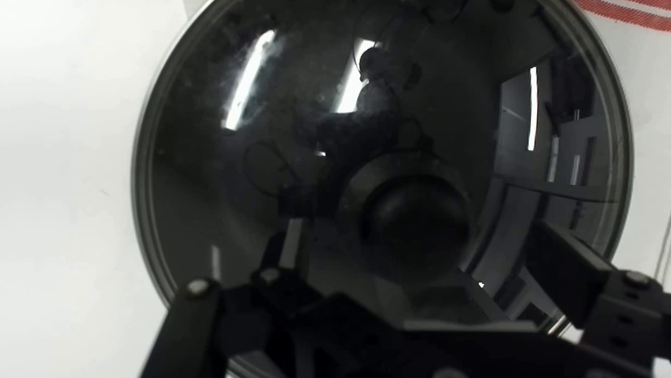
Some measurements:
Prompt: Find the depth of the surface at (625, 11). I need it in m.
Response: Roughly 0.288 metres.

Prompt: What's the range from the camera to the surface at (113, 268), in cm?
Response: Roughly 30.9 centimetres.

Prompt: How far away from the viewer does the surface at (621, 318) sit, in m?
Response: Roughly 0.091 metres.

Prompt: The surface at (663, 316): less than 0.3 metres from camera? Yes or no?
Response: Yes.

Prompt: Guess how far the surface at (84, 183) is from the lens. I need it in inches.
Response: Roughly 11.6 inches.

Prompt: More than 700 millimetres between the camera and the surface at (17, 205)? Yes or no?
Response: No.

